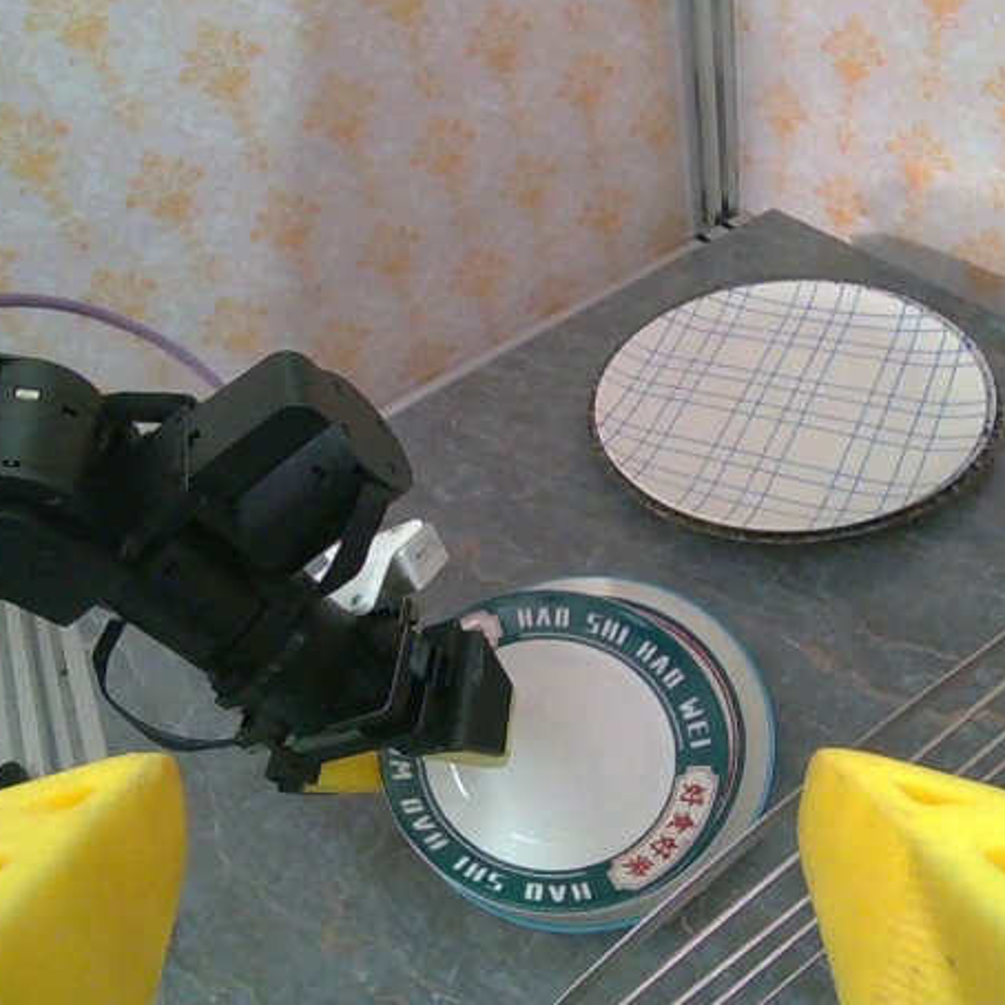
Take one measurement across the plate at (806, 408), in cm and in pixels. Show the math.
Actual size ~ 25.9 cm
Edge pixels: (594, 409), (999, 409)
Size in the image = 999 - 594 = 405 px
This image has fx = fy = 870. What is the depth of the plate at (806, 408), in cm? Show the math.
Depth = focal length * actual size / size in the image = 870 * 25.9 / 405 = 55.6 cm
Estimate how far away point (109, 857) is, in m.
0.076
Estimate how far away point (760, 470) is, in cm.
55.9
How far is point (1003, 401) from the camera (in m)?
0.586
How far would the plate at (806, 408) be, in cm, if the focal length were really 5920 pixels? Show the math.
Depth = focal length * actual size / size in the image = 5920 * 25.9 / 405 = 378.6 cm
